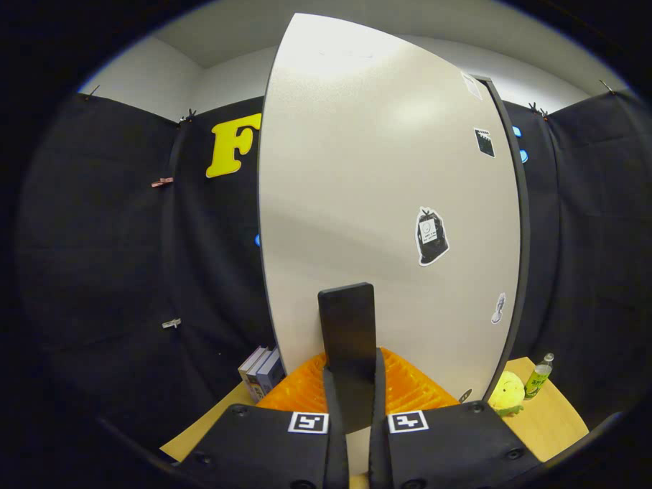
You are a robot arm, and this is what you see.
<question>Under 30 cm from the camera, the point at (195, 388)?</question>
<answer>No.</answer>
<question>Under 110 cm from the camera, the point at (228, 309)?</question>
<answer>Yes.</answer>
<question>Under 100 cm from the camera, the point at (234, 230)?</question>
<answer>Yes.</answer>
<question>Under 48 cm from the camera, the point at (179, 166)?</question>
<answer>No.</answer>
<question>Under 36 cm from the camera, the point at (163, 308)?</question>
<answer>No.</answer>
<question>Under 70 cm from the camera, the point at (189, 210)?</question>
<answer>No.</answer>
